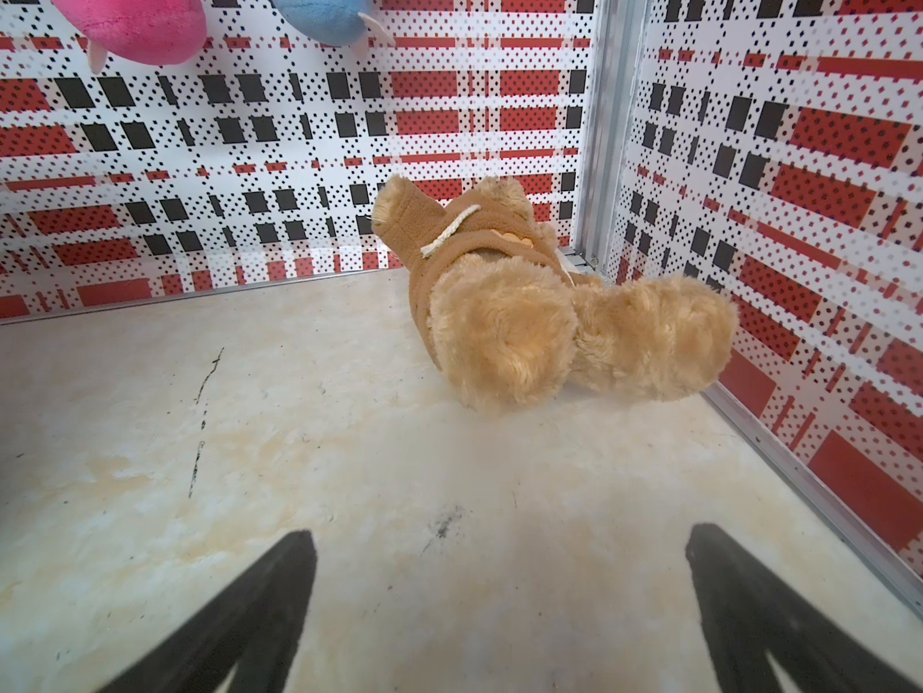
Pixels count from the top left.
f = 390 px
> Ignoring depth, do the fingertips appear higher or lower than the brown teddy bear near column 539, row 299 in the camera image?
lower
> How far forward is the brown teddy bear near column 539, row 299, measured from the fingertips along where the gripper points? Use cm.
9.2 cm
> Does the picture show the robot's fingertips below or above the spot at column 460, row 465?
below
